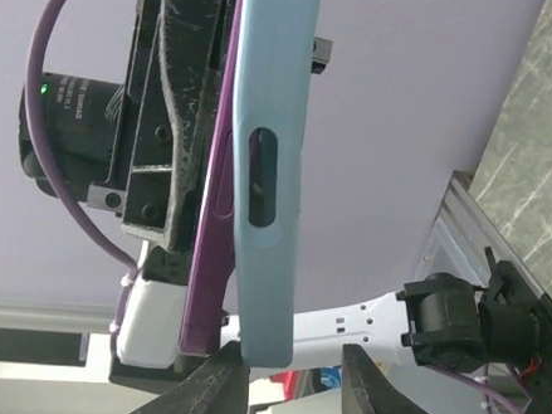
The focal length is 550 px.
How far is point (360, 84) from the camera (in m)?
0.69
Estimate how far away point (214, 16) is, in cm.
19.5
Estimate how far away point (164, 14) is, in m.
0.19
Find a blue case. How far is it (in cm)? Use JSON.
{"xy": [279, 9], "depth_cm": 8.9}
